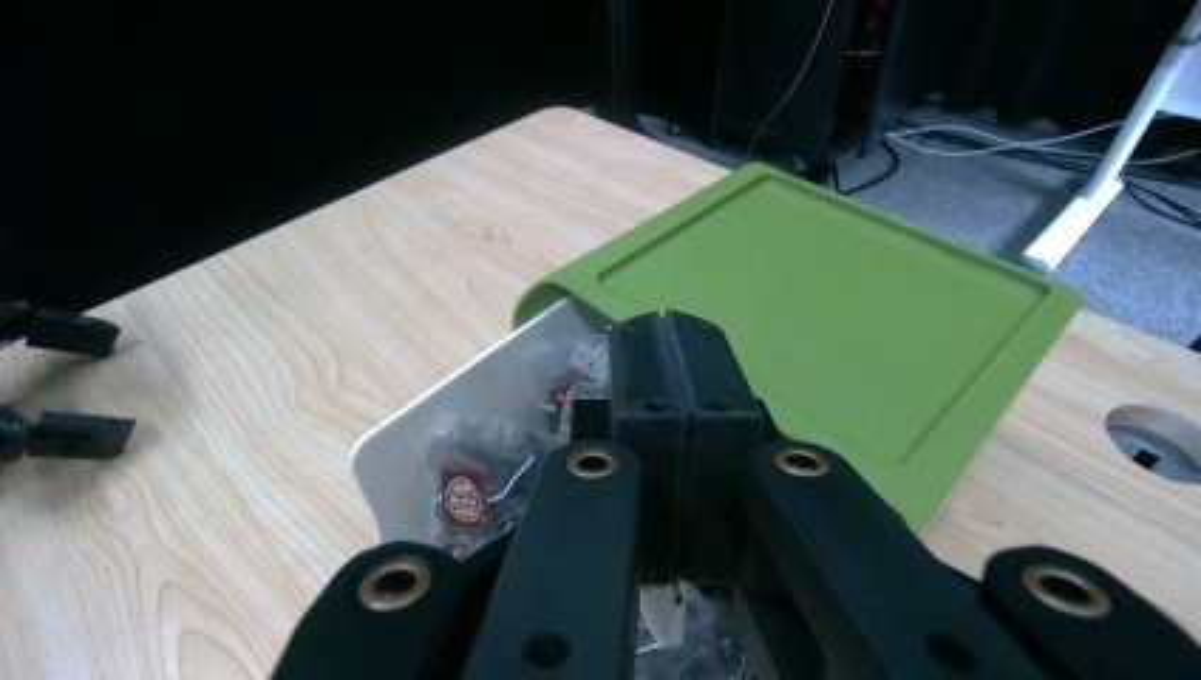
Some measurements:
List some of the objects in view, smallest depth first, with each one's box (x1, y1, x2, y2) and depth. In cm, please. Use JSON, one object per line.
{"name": "green plastic lid", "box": [516, 164, 1079, 530], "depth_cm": 19.4}
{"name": "clear plastic bag", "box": [428, 419, 555, 558], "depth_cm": 19.9}
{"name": "white plastic bin", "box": [351, 298, 609, 544], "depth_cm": 22.3}

